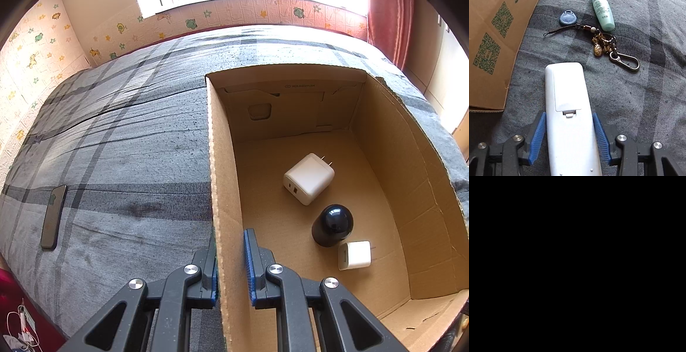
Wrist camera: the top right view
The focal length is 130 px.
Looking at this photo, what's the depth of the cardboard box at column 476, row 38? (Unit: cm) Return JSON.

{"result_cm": 7.4}

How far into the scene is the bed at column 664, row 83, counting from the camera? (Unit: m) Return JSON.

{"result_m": 0.151}

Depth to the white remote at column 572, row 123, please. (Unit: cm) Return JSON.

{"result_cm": 11.1}

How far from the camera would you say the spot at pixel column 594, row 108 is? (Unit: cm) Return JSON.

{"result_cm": 14.4}

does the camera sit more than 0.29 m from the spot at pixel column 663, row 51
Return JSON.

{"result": false}

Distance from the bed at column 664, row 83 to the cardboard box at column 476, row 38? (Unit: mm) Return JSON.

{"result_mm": 228}

